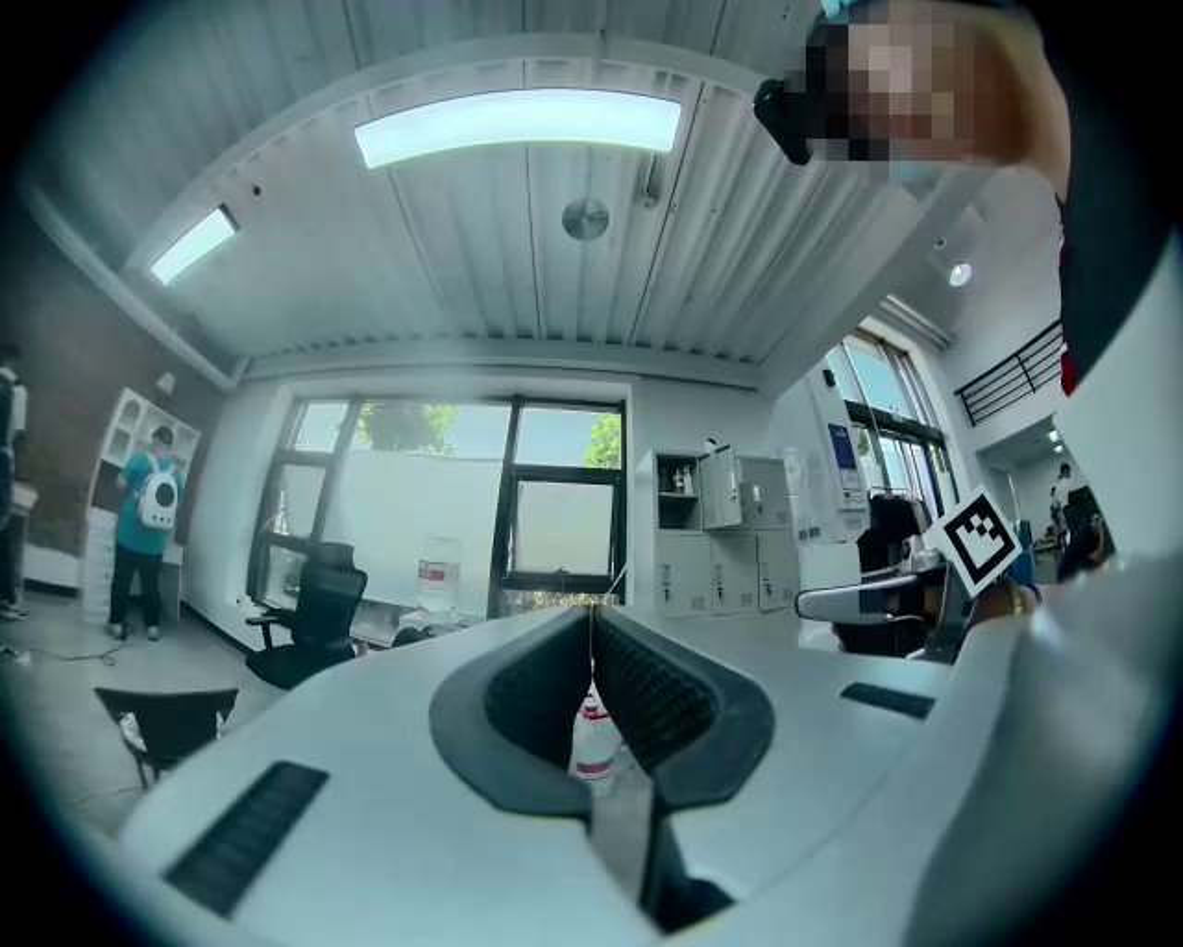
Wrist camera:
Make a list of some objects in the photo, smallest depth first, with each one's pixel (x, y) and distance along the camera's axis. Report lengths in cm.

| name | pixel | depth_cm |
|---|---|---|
| grey metal locker | [734, 578] | 147.6 |
| grey metal locker | [684, 561] | 148.1 |
| large water jug | [439, 565] | 151.5 |
| grey metal locker | [719, 470] | 151.9 |
| grey metal locker | [775, 550] | 154.8 |
| grey metal locker | [768, 505] | 163.8 |

